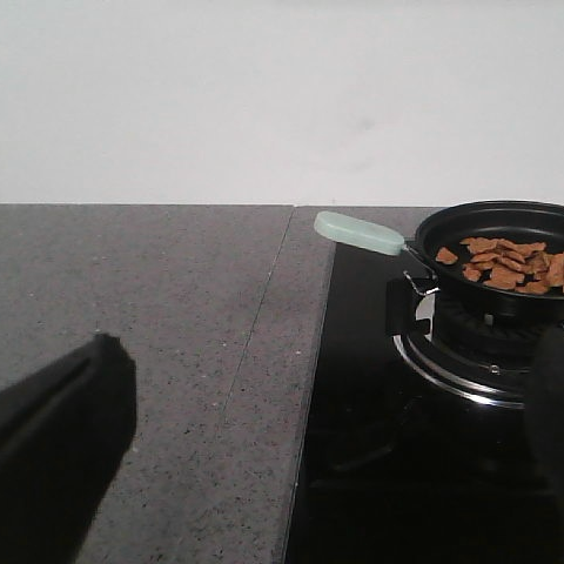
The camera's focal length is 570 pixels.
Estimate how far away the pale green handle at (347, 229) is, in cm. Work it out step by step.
Real size: about 6.4 cm
Edge pixels: (315, 221), (403, 245)
Size in pixels = sqrt((403 - 315)^2 + (245 - 221)^2) = 91 px
Distance from the camera = focal length * real size / size in pixels = 570 * 6.4 / 91 = 40.1 cm
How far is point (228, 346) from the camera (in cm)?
47.3
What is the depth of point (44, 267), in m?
0.595
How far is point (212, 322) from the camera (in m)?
0.503
